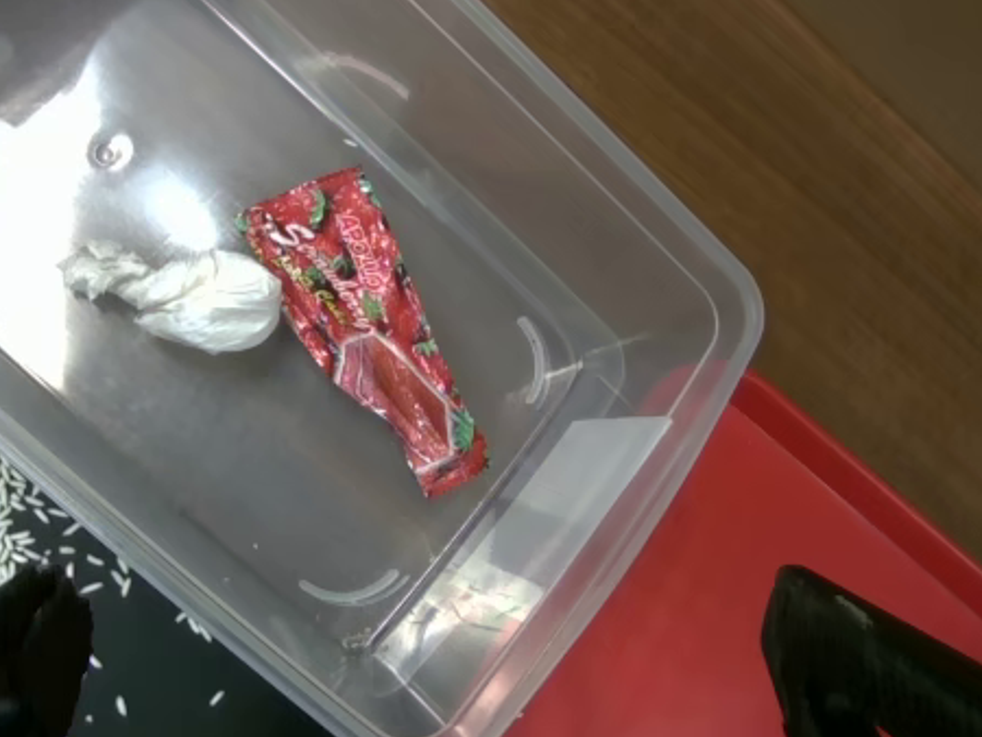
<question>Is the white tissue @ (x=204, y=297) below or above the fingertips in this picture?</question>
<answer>above</answer>
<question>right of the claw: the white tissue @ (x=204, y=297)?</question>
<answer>no</answer>
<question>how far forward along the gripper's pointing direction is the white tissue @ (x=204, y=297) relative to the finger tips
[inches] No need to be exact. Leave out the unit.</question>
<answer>6</answer>
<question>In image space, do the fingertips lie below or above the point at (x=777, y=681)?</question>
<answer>above</answer>
